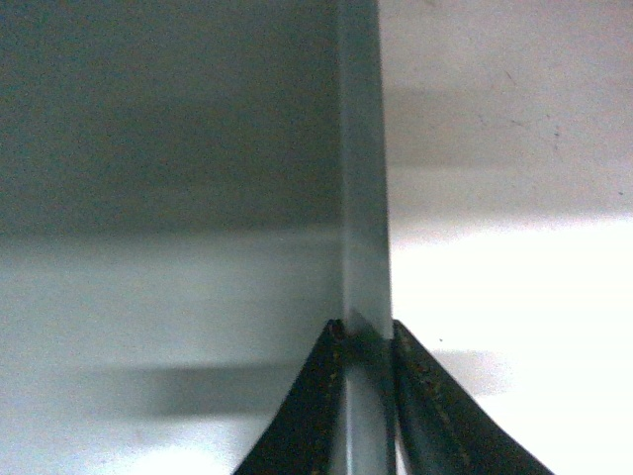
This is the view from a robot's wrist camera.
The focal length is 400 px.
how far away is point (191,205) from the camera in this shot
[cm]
11.1 centimetres
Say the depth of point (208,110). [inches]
4.6 inches
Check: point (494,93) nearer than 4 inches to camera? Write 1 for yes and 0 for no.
0
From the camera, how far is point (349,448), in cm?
9.0 centimetres
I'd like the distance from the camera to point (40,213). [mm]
112 millimetres
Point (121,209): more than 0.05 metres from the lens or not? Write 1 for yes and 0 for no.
1
